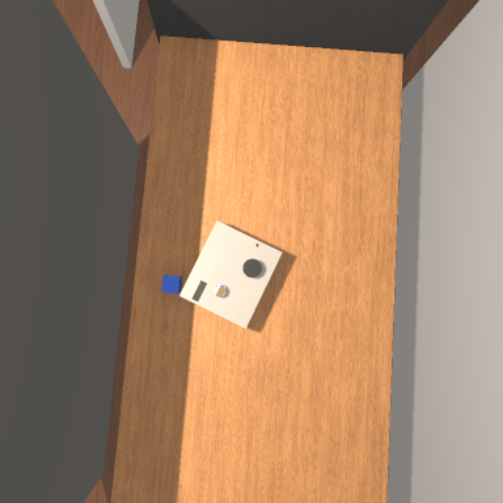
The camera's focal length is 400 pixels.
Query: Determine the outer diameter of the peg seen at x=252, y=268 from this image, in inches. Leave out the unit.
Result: 1.8
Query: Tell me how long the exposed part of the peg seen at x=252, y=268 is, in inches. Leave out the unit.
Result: 0.5
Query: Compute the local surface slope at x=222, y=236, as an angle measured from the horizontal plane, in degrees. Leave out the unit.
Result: 0
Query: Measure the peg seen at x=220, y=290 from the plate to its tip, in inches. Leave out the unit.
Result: 0.4
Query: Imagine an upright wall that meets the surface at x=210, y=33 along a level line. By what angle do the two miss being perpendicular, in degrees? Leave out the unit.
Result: 88
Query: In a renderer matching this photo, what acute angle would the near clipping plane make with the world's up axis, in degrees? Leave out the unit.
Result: 83
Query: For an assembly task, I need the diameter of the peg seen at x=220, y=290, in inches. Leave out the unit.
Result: 1.2
